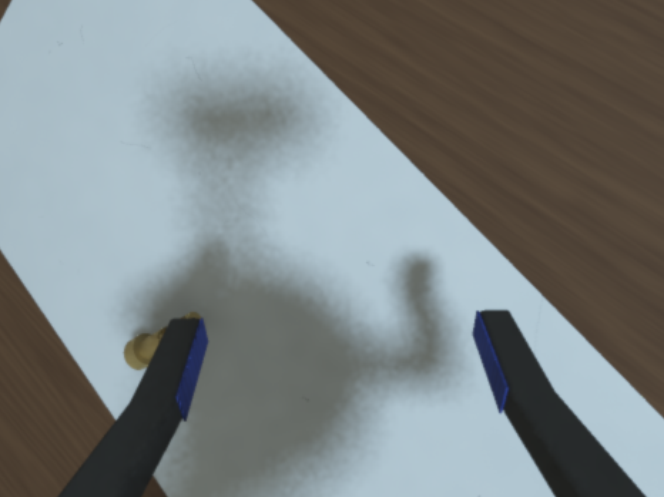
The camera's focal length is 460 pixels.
1. lateral delta fingertips to the bolt
The left/right gap between the gripper fingers and the bolt measures 9 centimeters left.
2. How far away is point [33, 326] from the hand's fingertips?
The straight-line distance between the gripper tips and point [33, 326] is 23 centimeters.
3. Tell me how much farther the gripper must advance to line up with the bolt.
Only counting the approach direction, the bolt is forward of the fingertip plane by 6 centimeters.
4. How far is it, along the gripper's heading, from the fingertips to point [506, 237]?
Looking down the gripper's axis, the fingertips are behind point [506, 237] by 4 centimeters.
5. Quick check: fingertips to point [167, 308], along the approach axis, how far?
Along the tool axis, point [167, 308] sits beyond the tool tip by 8 centimeters.
6. In the picture from the camera on the wrist, what's the up/down difference between the bolt and the gripper's direction line?
Aligning the fingers with the bolt, as seen in the wrist camera, takes a vertical move of 8 centimeters down.
7. Work out how far left or right point [506, 237] is from the claw.
The left/right displacement of point [506, 237] relative to the tool tip is 6 centimeters right.
8. Determine whether the gripper is lined up with point [167, 308] to a tolerance of 5 centimeters. Reply YES or NO.
NO
